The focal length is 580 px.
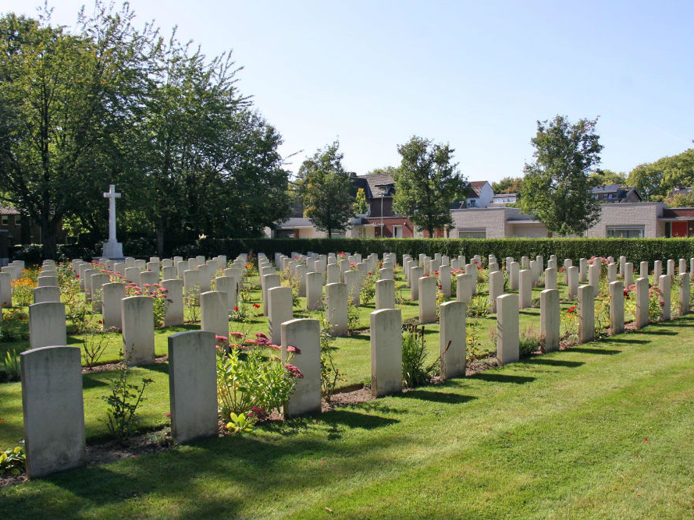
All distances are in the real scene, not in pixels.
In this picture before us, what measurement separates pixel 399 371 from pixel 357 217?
171ft

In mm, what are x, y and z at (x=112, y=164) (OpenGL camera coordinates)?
(-12690, 5205, -31842)

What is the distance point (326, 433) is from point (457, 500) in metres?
1.70

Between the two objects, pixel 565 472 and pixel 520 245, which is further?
pixel 520 245

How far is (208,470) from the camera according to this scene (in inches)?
188

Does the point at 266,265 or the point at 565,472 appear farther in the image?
the point at 266,265

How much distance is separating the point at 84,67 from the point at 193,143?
8.21 meters

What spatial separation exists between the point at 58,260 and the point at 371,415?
31.2 meters

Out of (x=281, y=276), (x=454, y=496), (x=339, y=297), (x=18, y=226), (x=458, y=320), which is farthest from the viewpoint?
(x=18, y=226)

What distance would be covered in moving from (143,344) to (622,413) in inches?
254

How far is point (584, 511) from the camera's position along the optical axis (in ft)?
13.4

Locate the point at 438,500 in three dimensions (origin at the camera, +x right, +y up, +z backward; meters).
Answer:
(0.67, -1.76, -4.26)

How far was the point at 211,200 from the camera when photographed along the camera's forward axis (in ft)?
130

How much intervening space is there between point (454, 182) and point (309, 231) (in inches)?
1181

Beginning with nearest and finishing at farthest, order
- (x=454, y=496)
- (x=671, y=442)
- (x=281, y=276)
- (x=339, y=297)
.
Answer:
1. (x=454, y=496)
2. (x=671, y=442)
3. (x=339, y=297)
4. (x=281, y=276)

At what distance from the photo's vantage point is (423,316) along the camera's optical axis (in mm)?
12679

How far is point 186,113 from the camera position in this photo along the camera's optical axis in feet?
122

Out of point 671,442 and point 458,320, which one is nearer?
point 671,442

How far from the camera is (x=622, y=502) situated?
13.8 feet

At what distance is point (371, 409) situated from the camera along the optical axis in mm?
6375

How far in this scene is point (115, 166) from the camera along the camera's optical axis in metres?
32.0

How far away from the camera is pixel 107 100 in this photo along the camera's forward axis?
107ft

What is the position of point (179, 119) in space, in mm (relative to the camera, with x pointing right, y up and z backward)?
(-10508, 8802, -36730)
